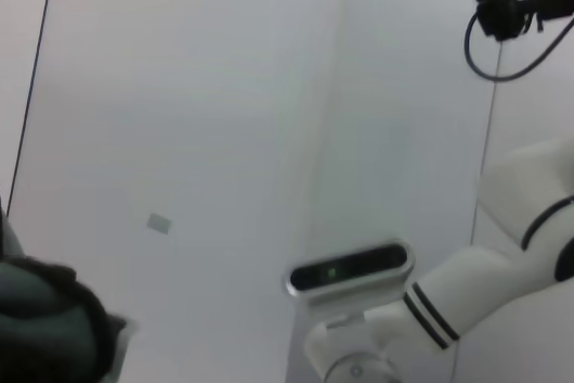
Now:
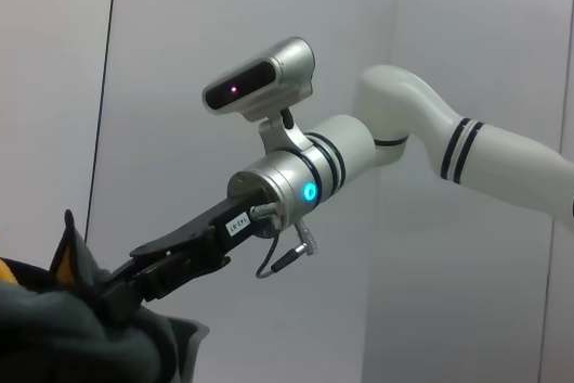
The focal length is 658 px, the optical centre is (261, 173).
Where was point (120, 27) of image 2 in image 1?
[59, 6]
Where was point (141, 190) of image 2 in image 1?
[69, 177]
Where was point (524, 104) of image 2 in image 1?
[451, 123]
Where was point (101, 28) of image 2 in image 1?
[38, 5]
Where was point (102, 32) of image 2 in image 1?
[39, 8]
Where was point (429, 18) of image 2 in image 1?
[368, 32]
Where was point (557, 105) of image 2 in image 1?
[481, 126]
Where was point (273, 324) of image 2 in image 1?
[198, 324]
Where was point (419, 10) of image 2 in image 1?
[359, 22]
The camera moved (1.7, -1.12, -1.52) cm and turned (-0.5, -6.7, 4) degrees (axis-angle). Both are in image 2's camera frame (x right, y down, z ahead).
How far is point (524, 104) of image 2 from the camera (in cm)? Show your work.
In image 1: (451, 123)
Lens distortion: small
Corrected for the turn = (451, 123) rotated by (0.5, 6.7, -4) degrees = (533, 99)
Shift in x = 533 - 524 = 9 px, too small to triangulate
Depth ≈ 136.6 cm
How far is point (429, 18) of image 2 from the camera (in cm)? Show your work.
In image 1: (368, 32)
Lens distortion: small
Corrected for the turn = (368, 32) rotated by (0.5, 6.7, -4) degrees = (438, 12)
Shift in x = 438 - 429 = 9 px, too small to triangulate
Depth ≈ 139.7 cm
